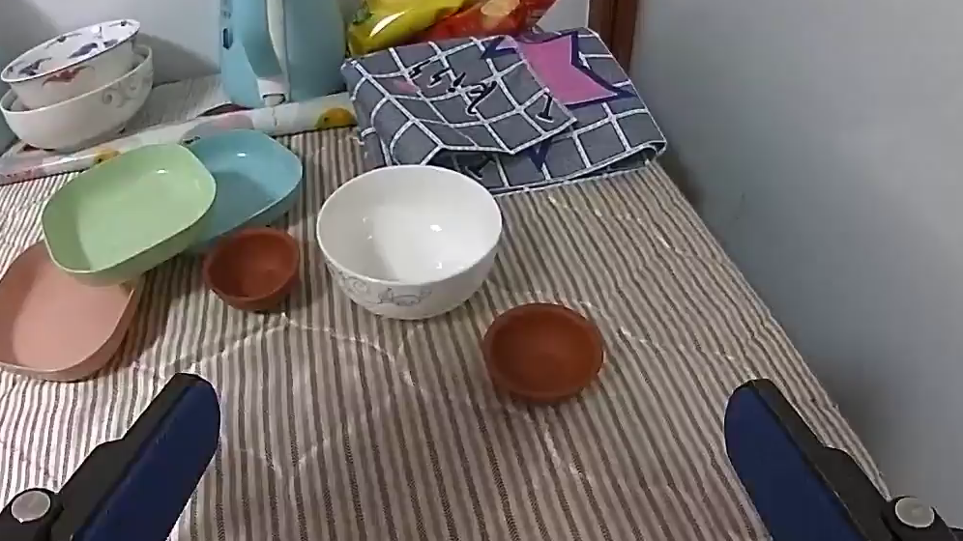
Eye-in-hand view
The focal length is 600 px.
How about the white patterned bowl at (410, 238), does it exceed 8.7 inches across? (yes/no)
no
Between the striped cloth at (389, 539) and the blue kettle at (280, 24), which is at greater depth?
blue kettle
